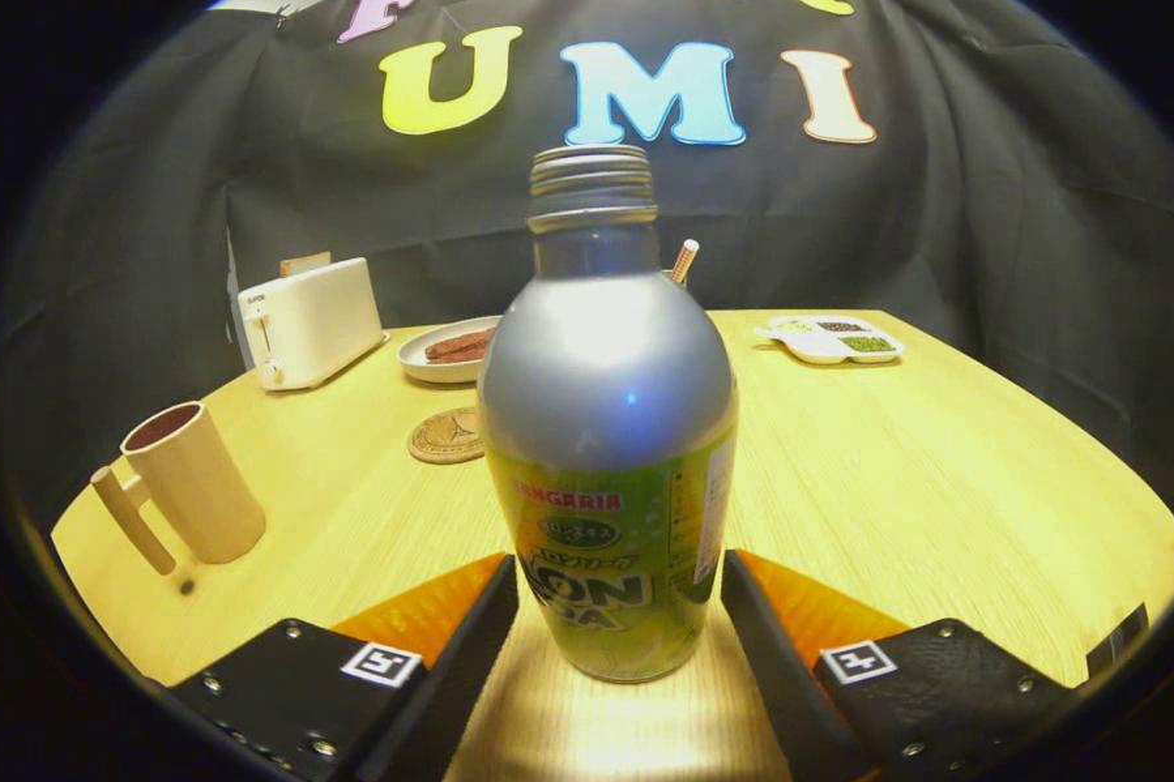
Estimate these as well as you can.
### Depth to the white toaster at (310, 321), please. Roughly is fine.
46 centimeters

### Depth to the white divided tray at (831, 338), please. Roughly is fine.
47 centimeters

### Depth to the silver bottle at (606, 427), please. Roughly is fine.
9 centimeters

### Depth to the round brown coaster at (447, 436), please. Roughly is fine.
34 centimeters

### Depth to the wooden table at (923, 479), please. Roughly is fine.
24 centimeters

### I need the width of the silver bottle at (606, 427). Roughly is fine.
6 centimeters

